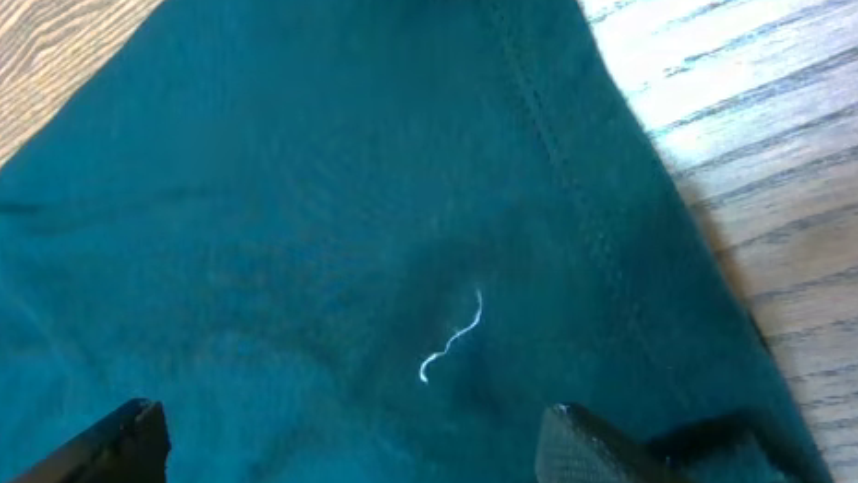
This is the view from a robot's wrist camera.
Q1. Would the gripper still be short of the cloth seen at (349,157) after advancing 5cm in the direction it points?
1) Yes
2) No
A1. 1

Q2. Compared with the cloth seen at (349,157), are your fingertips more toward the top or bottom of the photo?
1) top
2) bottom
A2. 2

